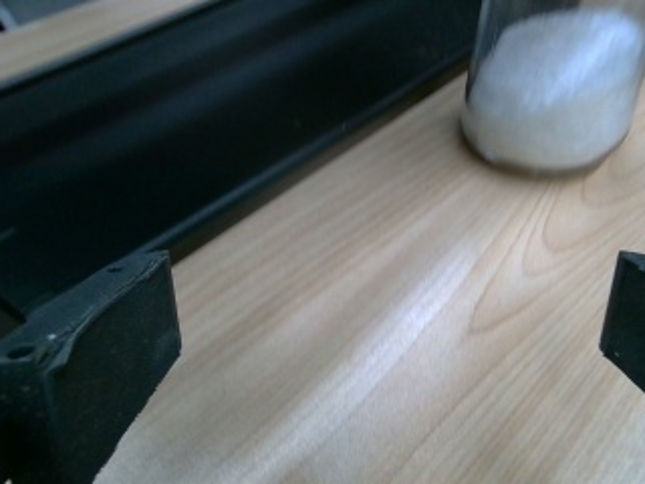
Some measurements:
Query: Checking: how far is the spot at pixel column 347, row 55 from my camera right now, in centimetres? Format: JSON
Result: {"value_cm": 28.4}
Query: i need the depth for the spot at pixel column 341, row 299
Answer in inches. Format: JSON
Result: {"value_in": 7.2}
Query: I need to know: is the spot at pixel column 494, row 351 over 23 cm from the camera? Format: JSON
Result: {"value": false}
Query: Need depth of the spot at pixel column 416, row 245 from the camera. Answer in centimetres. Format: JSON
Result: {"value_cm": 19.6}
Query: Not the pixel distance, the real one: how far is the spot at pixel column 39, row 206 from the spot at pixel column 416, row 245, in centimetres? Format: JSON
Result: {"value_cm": 18.2}
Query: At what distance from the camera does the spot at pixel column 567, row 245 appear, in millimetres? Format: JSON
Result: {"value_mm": 186}
